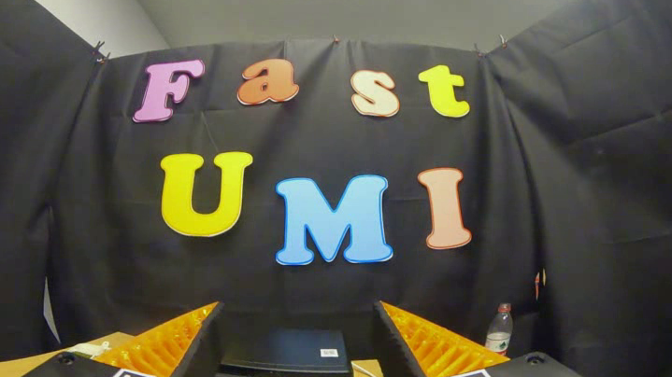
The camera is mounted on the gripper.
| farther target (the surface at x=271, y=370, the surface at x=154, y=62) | surface at x=154, y=62 |
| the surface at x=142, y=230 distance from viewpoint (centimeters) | 79 |
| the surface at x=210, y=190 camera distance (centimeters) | 85 |
